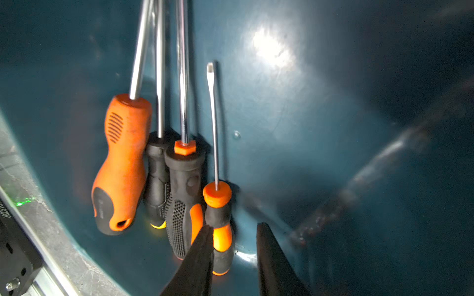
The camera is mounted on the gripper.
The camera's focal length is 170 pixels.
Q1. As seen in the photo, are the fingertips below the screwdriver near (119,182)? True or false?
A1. True

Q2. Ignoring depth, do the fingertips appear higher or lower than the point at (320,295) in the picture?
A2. Higher

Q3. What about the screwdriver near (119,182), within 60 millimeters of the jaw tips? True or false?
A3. False

